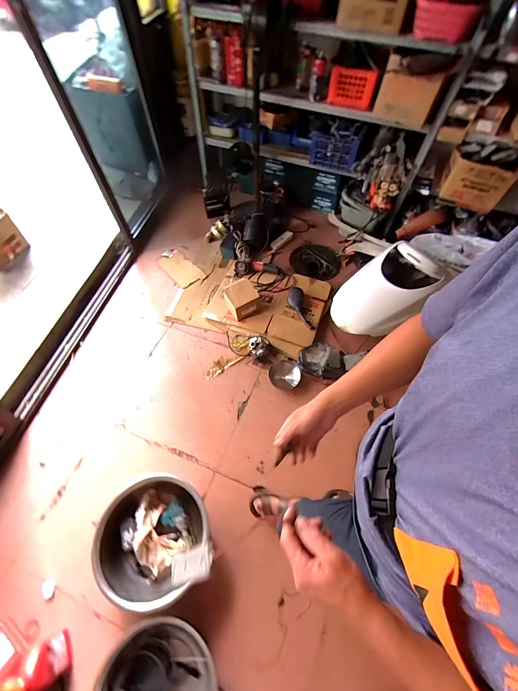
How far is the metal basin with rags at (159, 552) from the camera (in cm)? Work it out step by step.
Endpoints: (154, 473), (154, 612)
Physical span ~ 53.0 cm
Span in the image = 612 - 473 = 139 px
Focal length ~ 290 px
Distance = focal length * physical span / span in the image = 290 * 53.0 / 139 = 110.6 cm
